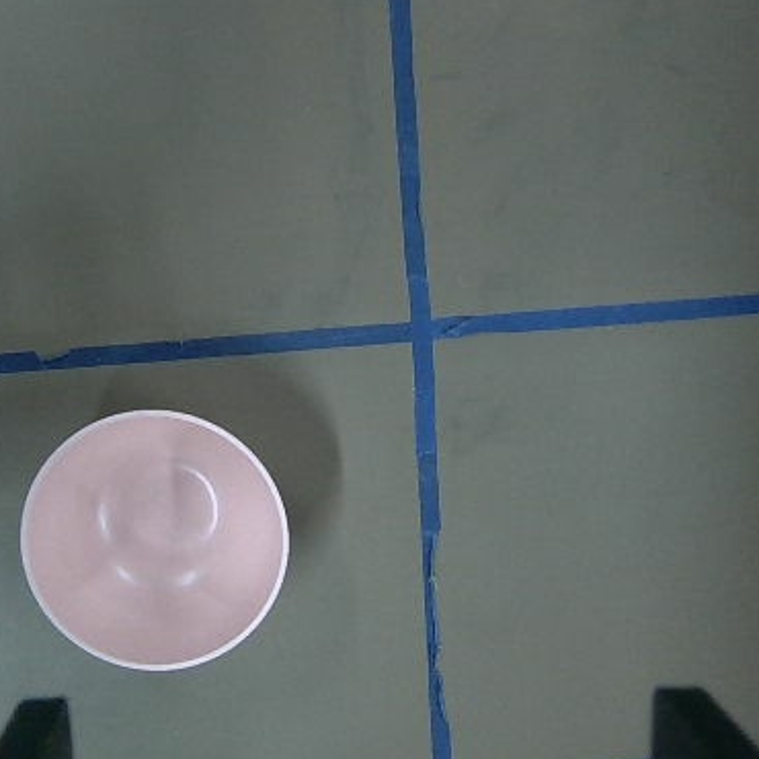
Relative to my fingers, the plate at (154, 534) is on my left.
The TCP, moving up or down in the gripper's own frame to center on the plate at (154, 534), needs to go 6 centimeters down.
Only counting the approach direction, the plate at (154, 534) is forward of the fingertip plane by 31 centimeters.
